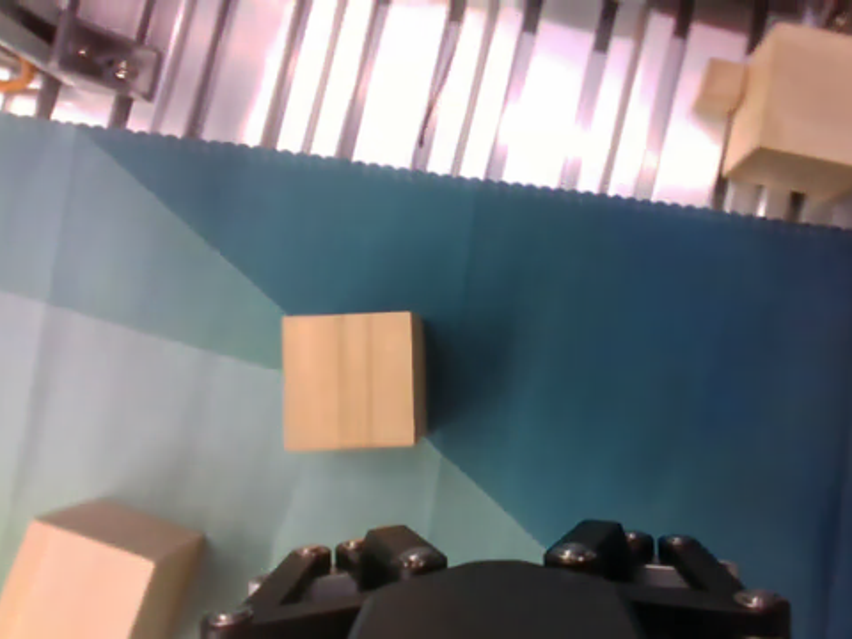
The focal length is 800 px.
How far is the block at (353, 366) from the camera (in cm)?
34.9
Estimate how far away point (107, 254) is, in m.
0.406
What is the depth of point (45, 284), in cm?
40.5
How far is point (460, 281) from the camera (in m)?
0.408
